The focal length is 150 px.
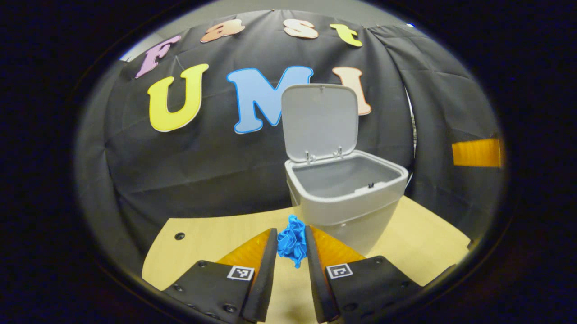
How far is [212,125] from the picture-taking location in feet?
1.74

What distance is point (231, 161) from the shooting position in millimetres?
588

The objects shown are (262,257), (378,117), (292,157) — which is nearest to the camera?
(262,257)

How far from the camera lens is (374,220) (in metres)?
0.22

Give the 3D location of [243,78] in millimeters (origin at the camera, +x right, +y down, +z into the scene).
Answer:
(-201, -436, 504)

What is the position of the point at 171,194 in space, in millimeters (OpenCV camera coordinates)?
(-599, 167, 540)

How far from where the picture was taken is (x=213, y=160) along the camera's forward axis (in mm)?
567

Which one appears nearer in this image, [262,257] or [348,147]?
[262,257]

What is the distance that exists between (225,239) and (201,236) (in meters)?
0.12

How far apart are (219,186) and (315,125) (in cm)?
51.1

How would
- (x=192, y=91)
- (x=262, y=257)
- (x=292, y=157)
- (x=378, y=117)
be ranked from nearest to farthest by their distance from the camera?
(x=262, y=257), (x=292, y=157), (x=192, y=91), (x=378, y=117)

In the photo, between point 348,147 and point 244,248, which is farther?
point 348,147

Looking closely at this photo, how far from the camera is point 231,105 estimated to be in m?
0.53

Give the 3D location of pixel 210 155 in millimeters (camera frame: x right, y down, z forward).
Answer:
(-337, -50, 559)

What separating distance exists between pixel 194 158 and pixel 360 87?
2.970 feet

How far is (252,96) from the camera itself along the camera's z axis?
0.54 meters

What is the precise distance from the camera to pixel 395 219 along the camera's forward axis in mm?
400

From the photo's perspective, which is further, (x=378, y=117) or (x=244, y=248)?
(x=378, y=117)

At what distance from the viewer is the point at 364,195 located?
18.6cm

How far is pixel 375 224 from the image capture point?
0.23 metres

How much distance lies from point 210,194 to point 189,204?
6.13 inches

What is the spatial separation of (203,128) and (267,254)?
61.3 cm

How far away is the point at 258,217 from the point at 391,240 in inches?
20.64
